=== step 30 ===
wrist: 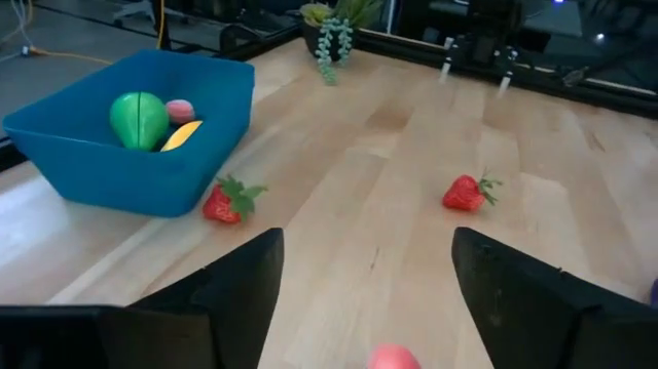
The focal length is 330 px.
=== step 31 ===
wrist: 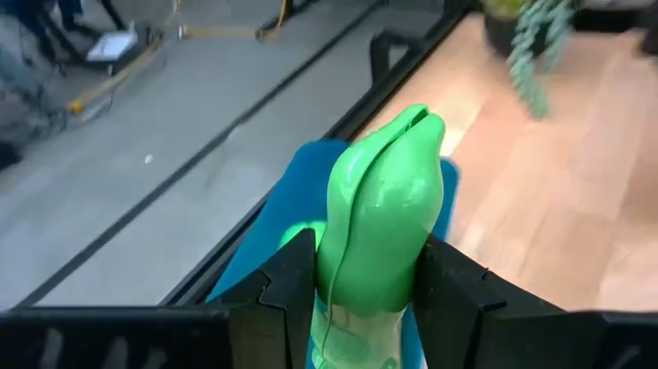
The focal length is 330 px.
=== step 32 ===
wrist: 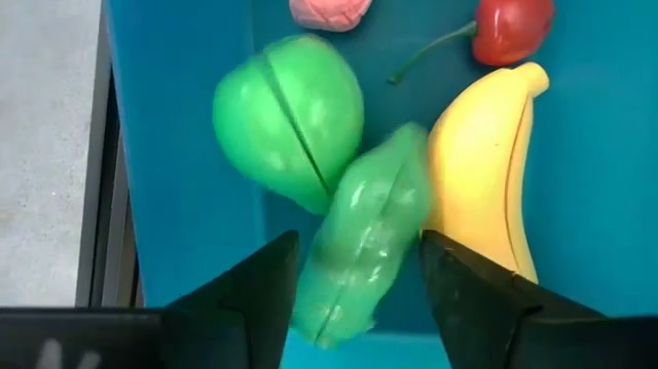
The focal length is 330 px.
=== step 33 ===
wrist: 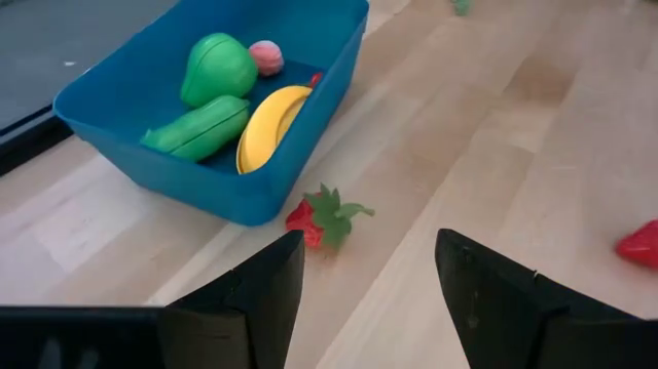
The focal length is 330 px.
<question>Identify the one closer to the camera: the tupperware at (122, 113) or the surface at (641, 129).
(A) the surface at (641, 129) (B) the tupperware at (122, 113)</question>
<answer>B</answer>
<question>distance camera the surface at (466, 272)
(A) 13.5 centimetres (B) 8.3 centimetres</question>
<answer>B</answer>
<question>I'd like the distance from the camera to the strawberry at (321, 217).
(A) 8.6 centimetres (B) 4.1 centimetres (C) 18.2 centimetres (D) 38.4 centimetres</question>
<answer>C</answer>
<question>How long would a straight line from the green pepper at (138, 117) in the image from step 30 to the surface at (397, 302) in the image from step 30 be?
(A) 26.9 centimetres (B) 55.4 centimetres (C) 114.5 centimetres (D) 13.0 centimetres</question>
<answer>A</answer>
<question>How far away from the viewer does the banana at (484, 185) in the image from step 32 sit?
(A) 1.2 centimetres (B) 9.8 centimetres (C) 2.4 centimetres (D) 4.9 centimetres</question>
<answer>B</answer>
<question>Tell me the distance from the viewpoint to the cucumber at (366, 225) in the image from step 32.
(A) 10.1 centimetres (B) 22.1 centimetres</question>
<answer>A</answer>
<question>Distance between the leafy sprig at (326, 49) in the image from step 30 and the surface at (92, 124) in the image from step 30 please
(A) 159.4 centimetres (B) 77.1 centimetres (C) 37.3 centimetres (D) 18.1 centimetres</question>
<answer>C</answer>
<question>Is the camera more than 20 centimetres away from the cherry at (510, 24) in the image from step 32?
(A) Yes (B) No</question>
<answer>B</answer>
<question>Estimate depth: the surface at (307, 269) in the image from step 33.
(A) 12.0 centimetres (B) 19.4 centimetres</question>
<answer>B</answer>
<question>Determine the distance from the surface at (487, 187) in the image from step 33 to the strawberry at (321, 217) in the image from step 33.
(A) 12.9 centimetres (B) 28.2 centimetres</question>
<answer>A</answer>
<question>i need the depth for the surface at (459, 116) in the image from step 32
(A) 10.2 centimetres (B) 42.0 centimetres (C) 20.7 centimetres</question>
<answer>A</answer>
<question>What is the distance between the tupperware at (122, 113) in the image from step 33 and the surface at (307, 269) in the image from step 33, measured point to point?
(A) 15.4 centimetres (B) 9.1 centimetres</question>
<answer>A</answer>
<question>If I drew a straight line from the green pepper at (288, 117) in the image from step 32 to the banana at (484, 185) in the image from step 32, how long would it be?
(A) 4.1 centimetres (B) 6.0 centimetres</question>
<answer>B</answer>
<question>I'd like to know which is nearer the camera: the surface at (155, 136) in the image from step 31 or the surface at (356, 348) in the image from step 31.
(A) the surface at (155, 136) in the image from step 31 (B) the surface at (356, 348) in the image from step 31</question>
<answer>B</answer>
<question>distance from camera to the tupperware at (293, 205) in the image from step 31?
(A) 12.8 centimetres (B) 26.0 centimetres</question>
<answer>B</answer>
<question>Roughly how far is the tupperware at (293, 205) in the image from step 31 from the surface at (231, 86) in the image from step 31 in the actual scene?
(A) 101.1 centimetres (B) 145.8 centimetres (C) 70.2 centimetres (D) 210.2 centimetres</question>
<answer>D</answer>
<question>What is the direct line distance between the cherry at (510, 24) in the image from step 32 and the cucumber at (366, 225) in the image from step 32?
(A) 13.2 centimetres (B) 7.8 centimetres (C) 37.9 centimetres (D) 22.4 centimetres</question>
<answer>B</answer>
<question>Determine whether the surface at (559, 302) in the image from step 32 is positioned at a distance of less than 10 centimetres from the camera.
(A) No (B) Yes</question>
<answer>B</answer>
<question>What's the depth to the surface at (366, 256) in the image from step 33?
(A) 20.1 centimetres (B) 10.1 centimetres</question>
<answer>A</answer>
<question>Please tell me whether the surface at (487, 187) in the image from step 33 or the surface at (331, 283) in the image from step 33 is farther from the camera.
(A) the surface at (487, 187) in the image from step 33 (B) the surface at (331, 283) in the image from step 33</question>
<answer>A</answer>
